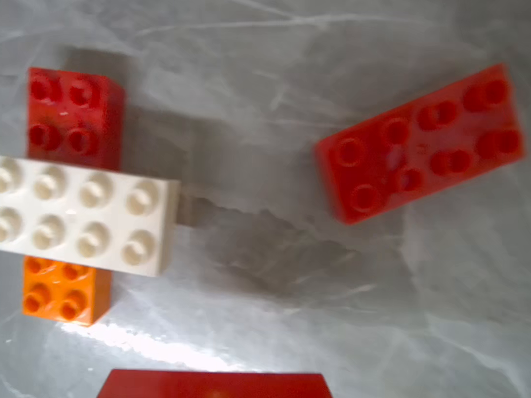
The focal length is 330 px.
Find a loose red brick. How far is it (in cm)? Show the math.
Location: (422, 144)
Edges: (404, 104), (439, 191)
Span in pixels = sqrt((439 - 404)^2 + (191 - 104)^2) = 94 px
Physical span: about 3.1 cm
Distance from the camera = focal length * physical span / span in pixels = 330 * 3.1 / 94 = 10.9 cm
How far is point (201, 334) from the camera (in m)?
0.158
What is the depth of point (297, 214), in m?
0.144
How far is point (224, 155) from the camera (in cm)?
14.3
